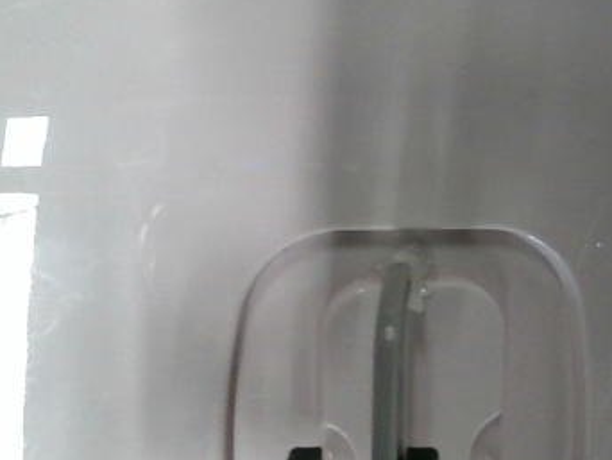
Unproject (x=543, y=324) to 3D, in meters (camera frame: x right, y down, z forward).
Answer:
(0.072, 0.029, 0.202)

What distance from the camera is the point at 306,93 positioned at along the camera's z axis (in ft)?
0.645

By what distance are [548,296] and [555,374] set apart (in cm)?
2.5

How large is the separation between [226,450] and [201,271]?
5.2 cm

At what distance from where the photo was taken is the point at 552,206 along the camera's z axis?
0.650ft

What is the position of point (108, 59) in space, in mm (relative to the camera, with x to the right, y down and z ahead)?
(-53, -46, 197)

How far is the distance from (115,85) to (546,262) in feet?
0.436

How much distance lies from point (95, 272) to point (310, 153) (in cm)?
6.7

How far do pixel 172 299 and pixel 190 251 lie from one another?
1.5 centimetres

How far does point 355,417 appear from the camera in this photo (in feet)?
0.654

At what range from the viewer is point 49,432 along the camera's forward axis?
0.663ft

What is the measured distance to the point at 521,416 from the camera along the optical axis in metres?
0.205

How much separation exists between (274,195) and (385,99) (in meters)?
0.042

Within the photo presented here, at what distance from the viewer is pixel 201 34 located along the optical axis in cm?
19.6

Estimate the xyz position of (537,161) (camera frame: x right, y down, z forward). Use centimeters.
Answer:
(6.8, -2.0, 19.7)

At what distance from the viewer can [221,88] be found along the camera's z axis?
0.648 ft

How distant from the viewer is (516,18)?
19.2 centimetres

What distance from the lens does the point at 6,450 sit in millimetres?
207
